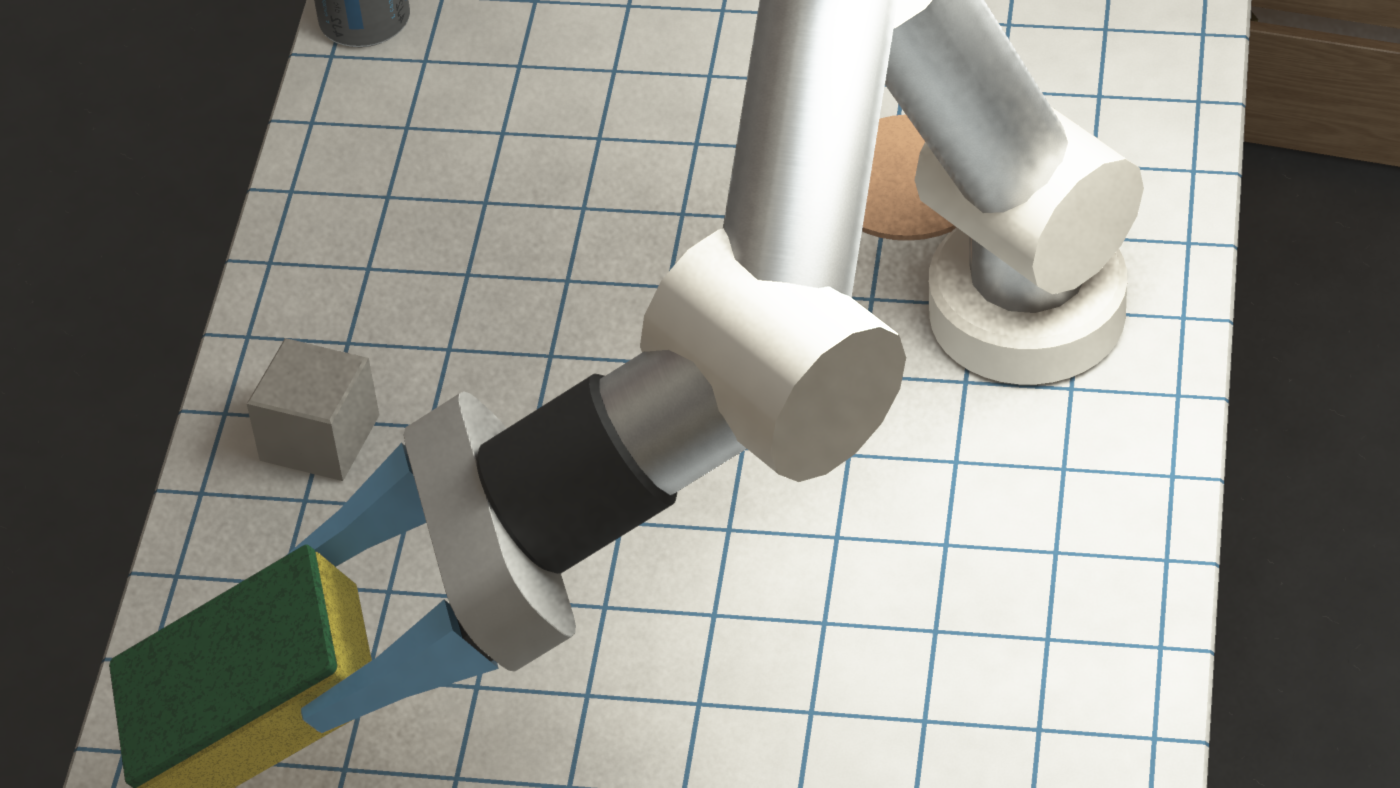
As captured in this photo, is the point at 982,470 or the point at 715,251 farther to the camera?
the point at 982,470

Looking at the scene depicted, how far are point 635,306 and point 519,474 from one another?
1.236ft

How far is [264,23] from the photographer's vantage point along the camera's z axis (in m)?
3.19

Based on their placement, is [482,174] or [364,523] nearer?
[364,523]

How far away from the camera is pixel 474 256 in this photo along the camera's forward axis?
1.96m

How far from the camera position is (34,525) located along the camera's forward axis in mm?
2820

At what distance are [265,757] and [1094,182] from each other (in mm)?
502

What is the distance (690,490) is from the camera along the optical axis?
72.41 inches

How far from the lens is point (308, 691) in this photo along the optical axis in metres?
1.59

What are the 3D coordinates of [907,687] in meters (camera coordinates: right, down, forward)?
(0.100, 0.141, 1.748)

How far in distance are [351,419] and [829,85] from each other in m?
0.40

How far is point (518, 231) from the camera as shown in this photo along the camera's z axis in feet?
6.46

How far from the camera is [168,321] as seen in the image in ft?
9.70

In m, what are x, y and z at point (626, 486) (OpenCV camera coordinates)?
(-0.031, 0.040, 1.554)

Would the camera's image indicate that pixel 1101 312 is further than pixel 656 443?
Yes

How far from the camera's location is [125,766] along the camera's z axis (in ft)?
5.29

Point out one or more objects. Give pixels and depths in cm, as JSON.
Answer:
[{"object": "block", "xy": [313, 409], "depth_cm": 182.8}]
